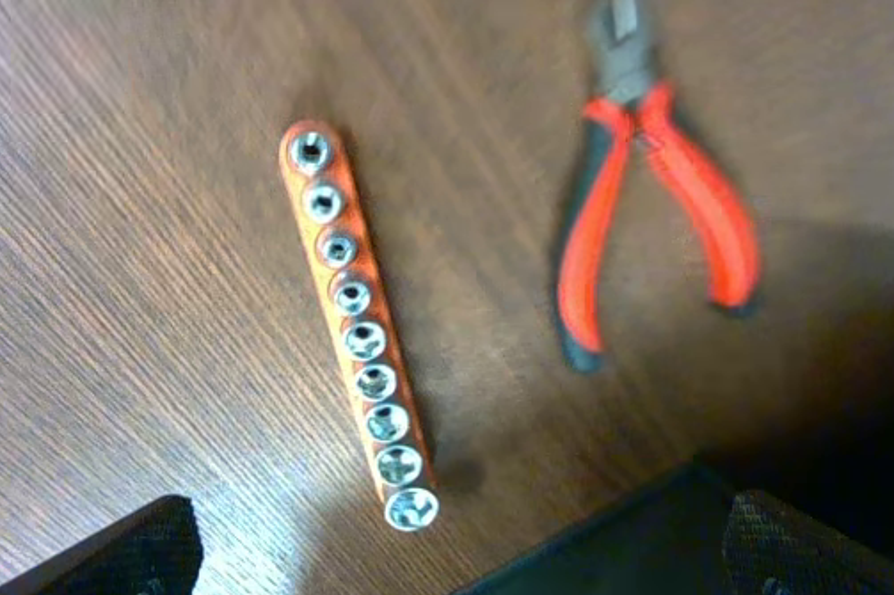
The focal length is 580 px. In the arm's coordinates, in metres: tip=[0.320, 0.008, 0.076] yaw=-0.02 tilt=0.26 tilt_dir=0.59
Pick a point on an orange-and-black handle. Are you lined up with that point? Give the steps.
Orange-and-black handle: pixel (605, 114)
Where the gripper would land: (402, 345)
Offset right in the image ~ 0.058 m
Offset up in the image ~ 0.068 m
Image right, in the arm's axes = (cos(yaw), sin(yaw)) = (cos(-0.02), sin(-0.02)) = (1.000, -0.020)
Image up, in the arm's axes = (-sin(yaw), cos(yaw)) = (0.020, 1.000)
Move = offset right * image right + offset up * image up = 0.058 * (1.000, -0.020) + 0.068 * (0.020, 1.000) = (0.059, 0.067) m
New position = tip + move = (0.320, 0.008) + (0.059, 0.067) = (0.379, 0.075) m
Length of the move = sqrt(0.059**2 + 0.067**2) = 0.089 m
Lined up (within 0.02 m)? 0.089 >= 0.02, so no
